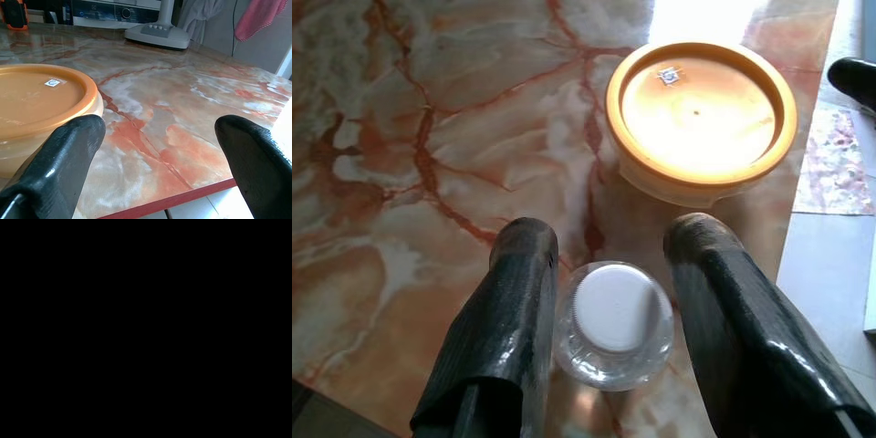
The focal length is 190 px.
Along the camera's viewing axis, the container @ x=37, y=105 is 0.16m out.
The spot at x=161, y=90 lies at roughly 0.34m from the camera.
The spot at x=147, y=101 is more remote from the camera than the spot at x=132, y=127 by 0.06m.
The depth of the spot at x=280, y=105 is 0.35m.
